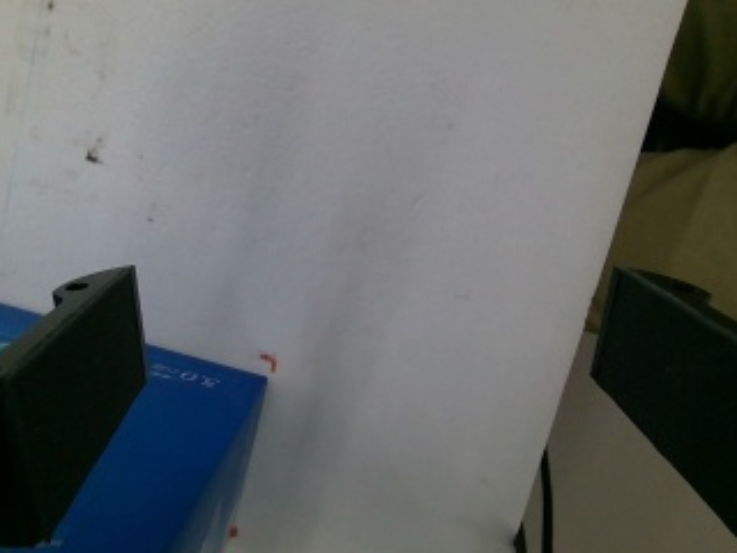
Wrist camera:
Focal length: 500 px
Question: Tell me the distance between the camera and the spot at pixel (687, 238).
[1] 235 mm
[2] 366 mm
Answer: [2] 366 mm

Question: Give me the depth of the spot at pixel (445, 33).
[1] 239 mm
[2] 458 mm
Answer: [1] 239 mm

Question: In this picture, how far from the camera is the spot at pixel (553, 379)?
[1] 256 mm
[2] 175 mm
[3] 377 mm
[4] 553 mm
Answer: [1] 256 mm

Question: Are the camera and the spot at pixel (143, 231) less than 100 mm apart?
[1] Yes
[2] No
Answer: [2] No

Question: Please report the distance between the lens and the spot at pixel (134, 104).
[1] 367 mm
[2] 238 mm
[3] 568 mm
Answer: [2] 238 mm

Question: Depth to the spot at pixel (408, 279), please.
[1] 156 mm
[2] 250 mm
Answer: [2] 250 mm

